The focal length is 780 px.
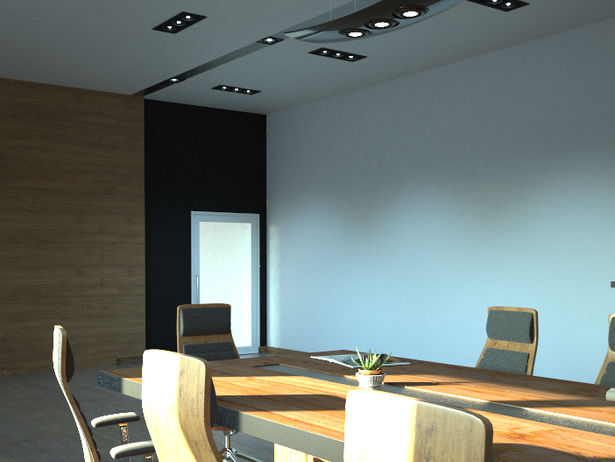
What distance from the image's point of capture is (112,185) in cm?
1053

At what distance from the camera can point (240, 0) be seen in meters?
7.00

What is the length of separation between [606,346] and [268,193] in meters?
6.04

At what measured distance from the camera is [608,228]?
24.8 feet

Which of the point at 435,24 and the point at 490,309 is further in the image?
the point at 435,24

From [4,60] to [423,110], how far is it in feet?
16.1

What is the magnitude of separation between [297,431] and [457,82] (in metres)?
7.07

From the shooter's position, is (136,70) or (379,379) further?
(136,70)

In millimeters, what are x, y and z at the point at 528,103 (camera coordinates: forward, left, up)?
(8355, -2318, 1334)

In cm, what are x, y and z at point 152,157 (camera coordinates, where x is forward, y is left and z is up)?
(1102, 219, 104)

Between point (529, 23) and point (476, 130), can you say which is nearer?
point (529, 23)

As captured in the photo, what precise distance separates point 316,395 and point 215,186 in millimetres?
8434

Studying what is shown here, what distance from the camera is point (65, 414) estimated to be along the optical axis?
23.0ft

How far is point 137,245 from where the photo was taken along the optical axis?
35.1 feet

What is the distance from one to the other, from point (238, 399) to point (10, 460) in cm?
282

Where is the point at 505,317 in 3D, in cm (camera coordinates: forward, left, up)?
(475, -120, -53)

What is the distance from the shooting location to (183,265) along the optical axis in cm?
1125

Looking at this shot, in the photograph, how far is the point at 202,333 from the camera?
5092 mm

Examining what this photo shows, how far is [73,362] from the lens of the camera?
3032 mm

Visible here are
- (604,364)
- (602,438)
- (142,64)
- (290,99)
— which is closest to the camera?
(602,438)

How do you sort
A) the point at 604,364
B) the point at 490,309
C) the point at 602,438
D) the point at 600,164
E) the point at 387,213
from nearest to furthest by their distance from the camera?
1. the point at 602,438
2. the point at 604,364
3. the point at 490,309
4. the point at 600,164
5. the point at 387,213

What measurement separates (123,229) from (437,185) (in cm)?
429

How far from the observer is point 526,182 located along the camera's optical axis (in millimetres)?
8335
